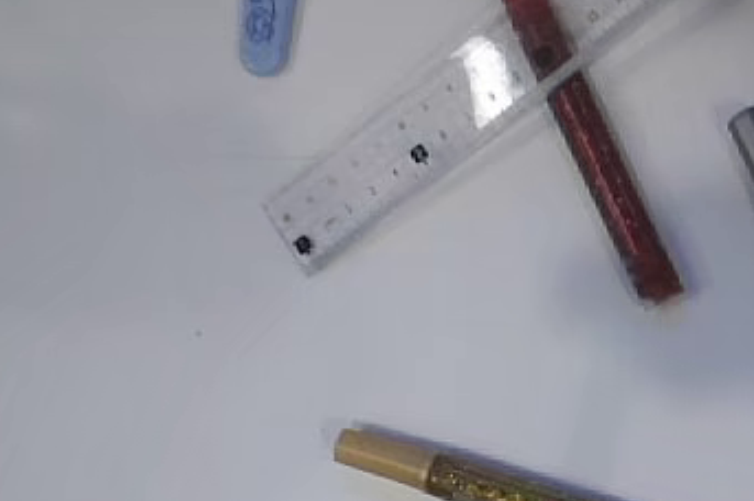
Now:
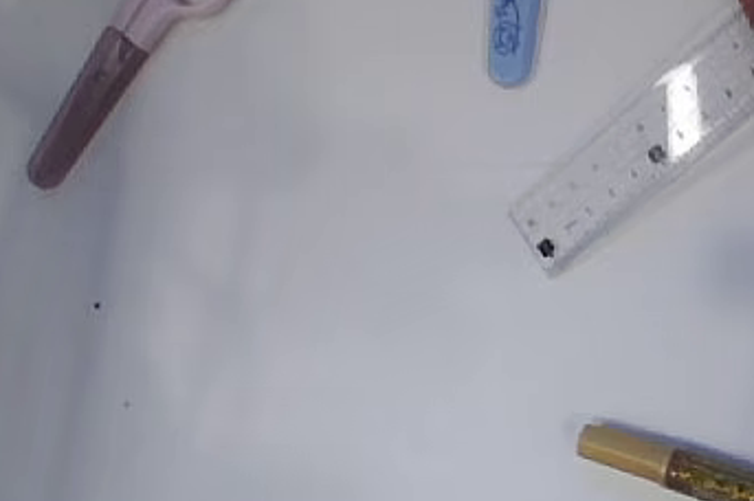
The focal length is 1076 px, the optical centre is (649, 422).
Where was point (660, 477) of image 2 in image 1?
[420, 483]
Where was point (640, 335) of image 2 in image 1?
[402, 337]
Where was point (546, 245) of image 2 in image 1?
[303, 241]
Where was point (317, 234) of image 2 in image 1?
[47, 221]
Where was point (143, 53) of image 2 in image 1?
out of view
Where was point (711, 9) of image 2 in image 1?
[474, 11]
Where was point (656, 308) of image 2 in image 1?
[418, 310]
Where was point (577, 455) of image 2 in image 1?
[332, 461]
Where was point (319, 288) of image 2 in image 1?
[49, 281]
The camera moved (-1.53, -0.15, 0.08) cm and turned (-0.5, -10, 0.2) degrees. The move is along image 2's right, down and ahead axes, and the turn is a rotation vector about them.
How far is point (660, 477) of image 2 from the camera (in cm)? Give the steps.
In image 1: (420, 483)
Lens distortion: small
With the camera's turn undone = (420, 483) rotated by (0.5, 10, -0.2) degrees = (611, 473)
Shift in x = 611 - 660 = -49 px
Pixels from centre = 611 - 649 = -38 px
Depth = (focal length * move right - pixels from centre * move ahead) / shift = (1076 * (-1.53) - (-38) * 0.08) / (-49) = (-1646.28 - (-3.04)) / (-49) = -1643.24 / (-49) = 33.5 cm
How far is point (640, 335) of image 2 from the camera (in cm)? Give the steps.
In image 1: (402, 337)
Lens distortion: small
With the camera's turn undone = (402, 337) rotated by (0.5, 10, -0.2) degrees = (594, 330)
Shift in x = 594 - 640 = -46 px
Pixels from centre = 594 - 649 = -55 px
Depth = (focal length * move right - pixels from centre * move ahead) / shift = (1076 * (-1.53) - (-55) * 0.08) / (-46) = (-1646.28 - (-4.4)) / (-46) = -1641.88 / (-46) = 35.7 cm
